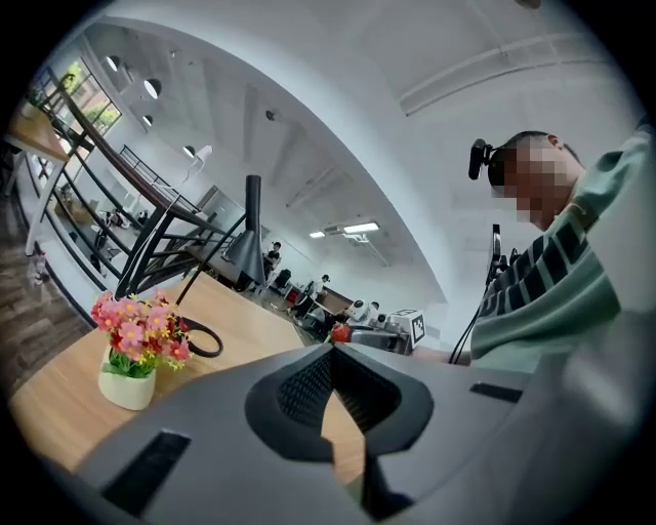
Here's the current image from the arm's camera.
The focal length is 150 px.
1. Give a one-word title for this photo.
Workspace
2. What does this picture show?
A fisheye view over a gripper shows a wooden table with a small pot of pink flowers and a black lamp, a person in a green top on the right, and a large white room with other people in the background.
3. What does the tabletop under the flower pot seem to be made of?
Light-coloured wood
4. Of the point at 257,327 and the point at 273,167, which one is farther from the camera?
the point at 273,167
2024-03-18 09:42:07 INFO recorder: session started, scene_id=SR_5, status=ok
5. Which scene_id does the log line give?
The scene_id in the log line is SR_5.
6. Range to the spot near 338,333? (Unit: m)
0.25 m
